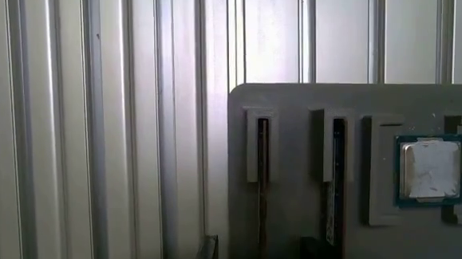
width of the chip more than 0.94 inches? Answer: Yes.
Seen in the photo, is the chip positioned left or right of the ram? Answer: right
Which side of the image would the grey tray @ (x=301, y=103) move toward on its way to the chip, the left or the right? Answer: right
With respect to the picture, does the grey tray @ (x=301, y=103) head down or up to reach the ram? Answer: down
Which is it in the photo: is the grey tray @ (x=301, y=103) up or down from the chip? Answer: up
